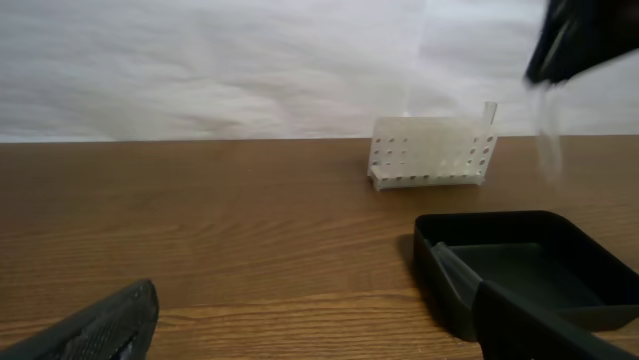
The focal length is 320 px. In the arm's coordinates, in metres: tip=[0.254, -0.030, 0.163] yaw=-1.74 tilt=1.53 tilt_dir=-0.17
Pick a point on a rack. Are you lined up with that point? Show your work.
Rack: at (430, 155)
Where the gripper would land, going straight down: below the picture
Gap right in the picture ~ 0.169 m
Gap up in the picture ~ 0.374 m
Picture right, in the arm's axes = (cos(yaw), sin(yaw)) = (cos(-1.74), sin(-1.74)) = (-0.168, -0.986)
Picture up, in the arm's axes = (-sin(yaw), cos(yaw)) = (0.986, -0.168)
Move = gap right * picture right + gap up * picture up = 0.169 * (-0.168, -0.986) + 0.374 * (0.986, -0.168) = (0.340, -0.229) m
Goal = tip + move = (0.254, -0.030) + (0.340, -0.229) = (0.594, -0.259) m
Length of the move = sqrt(0.340**2 + (-0.229)**2) = 0.410 m
Lined up (within 0.02 m)? 0.410 >= 0.02, so no
